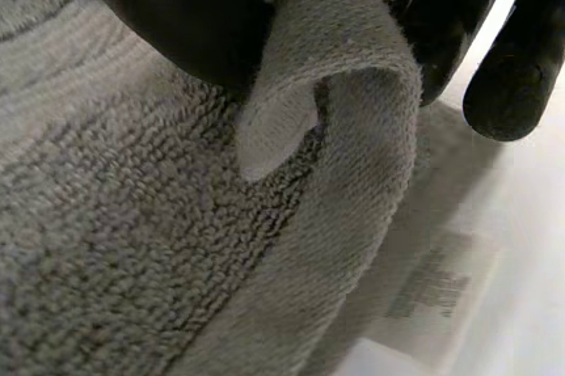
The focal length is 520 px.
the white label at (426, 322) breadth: 21 mm.
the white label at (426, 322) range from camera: 149 mm.
